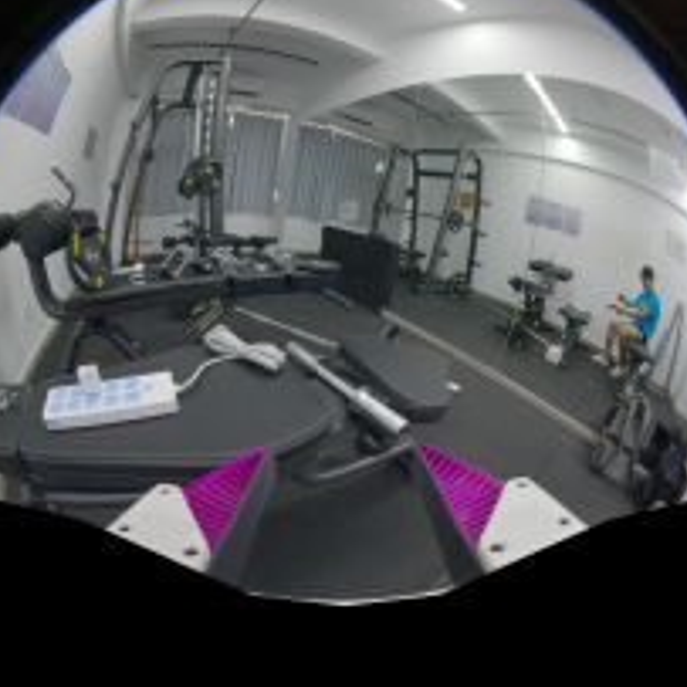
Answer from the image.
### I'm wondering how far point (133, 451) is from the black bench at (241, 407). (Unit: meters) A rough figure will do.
0.2 m.

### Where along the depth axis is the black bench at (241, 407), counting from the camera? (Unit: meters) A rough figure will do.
0.5 m.

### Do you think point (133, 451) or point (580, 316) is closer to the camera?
Point (133, 451).

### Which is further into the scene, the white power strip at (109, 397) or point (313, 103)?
Point (313, 103).

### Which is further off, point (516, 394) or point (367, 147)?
Point (367, 147).

